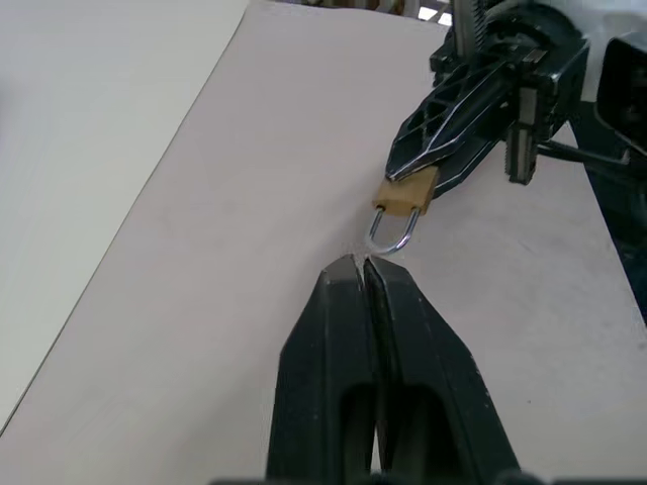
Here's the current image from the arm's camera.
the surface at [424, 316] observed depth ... 2.7 in
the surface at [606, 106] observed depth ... 6.6 in
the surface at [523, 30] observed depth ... 6.7 in
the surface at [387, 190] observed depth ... 6.4 in
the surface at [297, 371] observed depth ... 2.5 in
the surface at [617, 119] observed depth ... 6.6 in
